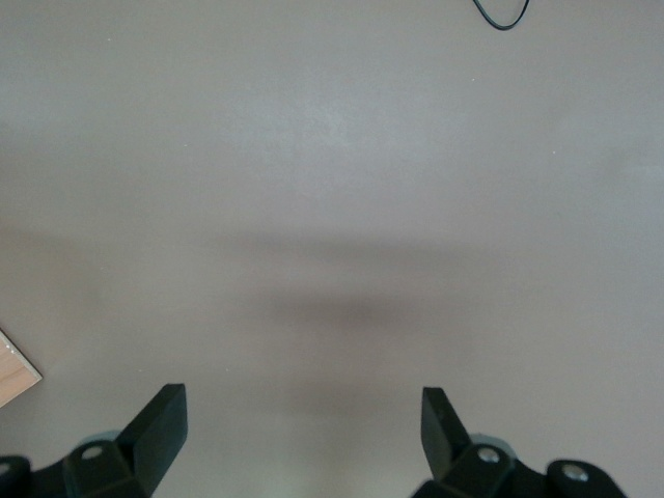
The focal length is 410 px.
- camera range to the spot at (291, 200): 22.1 in
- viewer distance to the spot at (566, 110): 21.5 in
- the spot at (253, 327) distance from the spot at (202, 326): 2.9 in
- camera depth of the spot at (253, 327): 23.5 in
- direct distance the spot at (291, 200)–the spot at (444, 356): 12.5 in
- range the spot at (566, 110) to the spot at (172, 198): 21.1 in
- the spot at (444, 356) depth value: 24.0 in
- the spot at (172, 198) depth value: 22.0 in
